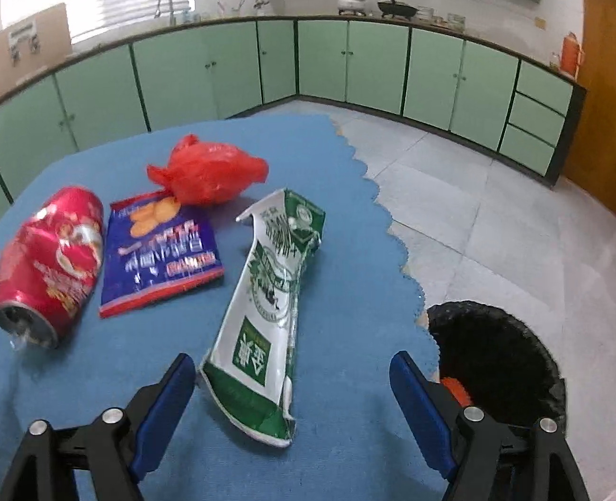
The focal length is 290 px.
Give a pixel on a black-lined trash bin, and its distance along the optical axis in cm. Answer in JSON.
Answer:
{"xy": [496, 366], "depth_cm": 42.1}

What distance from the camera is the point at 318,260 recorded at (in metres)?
0.194

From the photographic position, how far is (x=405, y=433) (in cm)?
11.7

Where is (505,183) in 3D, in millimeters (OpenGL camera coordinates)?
(1156, 419, -1387)

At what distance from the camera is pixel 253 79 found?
1.804m

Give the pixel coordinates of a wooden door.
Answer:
(614, 96)

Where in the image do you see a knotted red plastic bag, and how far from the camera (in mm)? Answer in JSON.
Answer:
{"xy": [212, 174], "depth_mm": 203}

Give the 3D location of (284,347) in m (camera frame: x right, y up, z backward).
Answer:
(-0.011, -0.046, -0.132)

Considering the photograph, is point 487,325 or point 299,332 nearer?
point 299,332

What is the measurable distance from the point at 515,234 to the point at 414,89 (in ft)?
3.978

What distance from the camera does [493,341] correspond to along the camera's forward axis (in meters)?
0.413

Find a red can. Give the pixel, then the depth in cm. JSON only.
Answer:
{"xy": [51, 264], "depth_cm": 14.1}

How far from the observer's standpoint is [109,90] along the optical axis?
1.051 metres

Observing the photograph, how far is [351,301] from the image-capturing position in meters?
0.171

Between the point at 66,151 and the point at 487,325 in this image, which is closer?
the point at 487,325

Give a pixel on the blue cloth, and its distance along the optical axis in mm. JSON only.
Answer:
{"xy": [340, 499], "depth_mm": 95}

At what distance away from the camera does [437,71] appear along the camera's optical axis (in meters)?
1.495

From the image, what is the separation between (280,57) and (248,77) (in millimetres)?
377

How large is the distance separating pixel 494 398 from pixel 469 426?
1.764 ft

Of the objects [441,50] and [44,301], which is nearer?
[44,301]

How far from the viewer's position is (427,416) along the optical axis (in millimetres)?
74

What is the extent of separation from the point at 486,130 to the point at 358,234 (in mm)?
1908

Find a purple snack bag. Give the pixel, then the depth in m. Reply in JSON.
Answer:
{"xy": [162, 255], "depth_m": 0.183}
